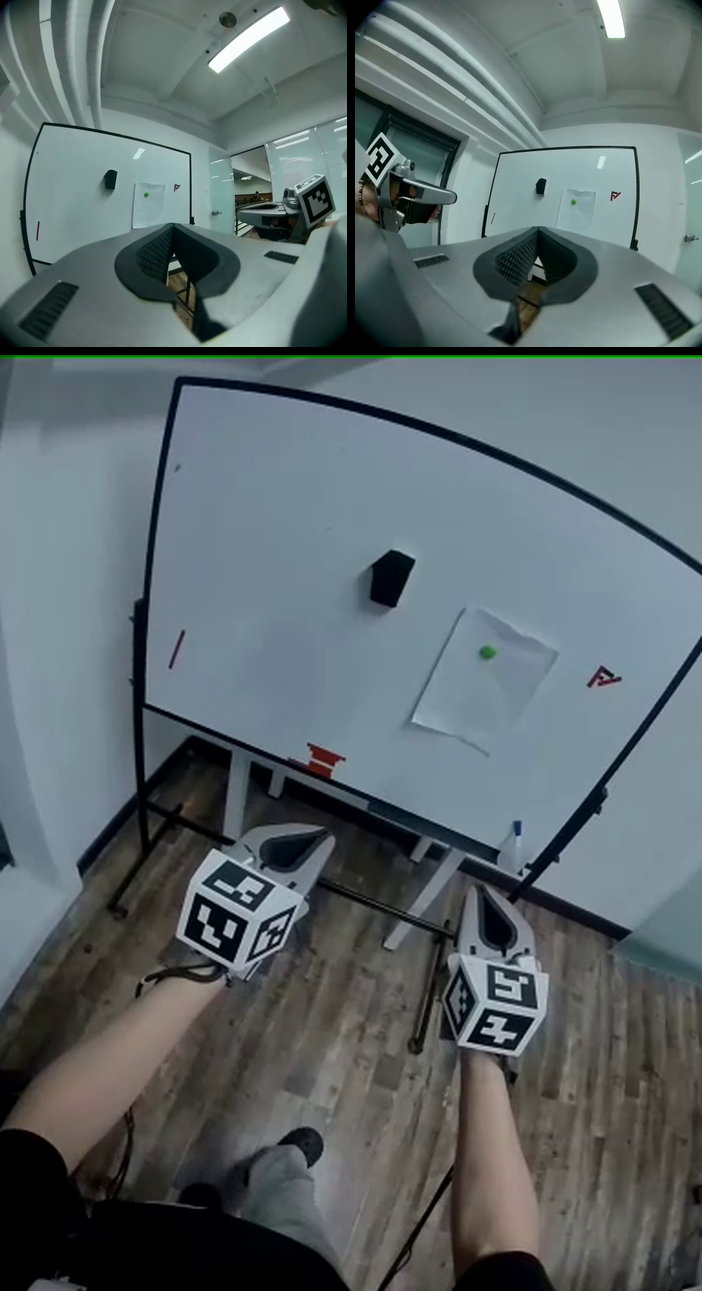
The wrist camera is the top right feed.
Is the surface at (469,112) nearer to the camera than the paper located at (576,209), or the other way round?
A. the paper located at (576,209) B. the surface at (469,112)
A
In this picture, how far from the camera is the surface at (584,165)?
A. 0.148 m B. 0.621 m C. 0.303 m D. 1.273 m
B
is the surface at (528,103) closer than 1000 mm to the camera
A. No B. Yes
A
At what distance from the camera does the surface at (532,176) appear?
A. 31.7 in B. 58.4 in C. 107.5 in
A
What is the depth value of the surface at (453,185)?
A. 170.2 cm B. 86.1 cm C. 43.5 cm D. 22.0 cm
B
